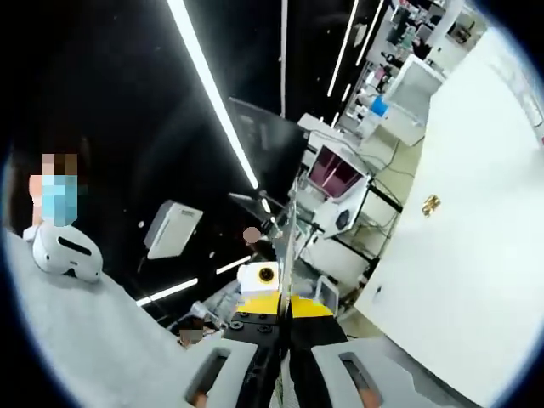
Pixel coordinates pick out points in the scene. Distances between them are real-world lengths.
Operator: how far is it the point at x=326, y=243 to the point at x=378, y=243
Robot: 0.68 m.
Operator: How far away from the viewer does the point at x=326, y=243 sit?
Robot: 1.82 m.
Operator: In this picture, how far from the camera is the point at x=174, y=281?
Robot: 3.48 m.
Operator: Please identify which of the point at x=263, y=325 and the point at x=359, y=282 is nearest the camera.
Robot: The point at x=263, y=325.
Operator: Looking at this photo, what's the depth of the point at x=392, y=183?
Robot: 2.61 m.
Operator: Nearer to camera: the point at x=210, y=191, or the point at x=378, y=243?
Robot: The point at x=378, y=243.
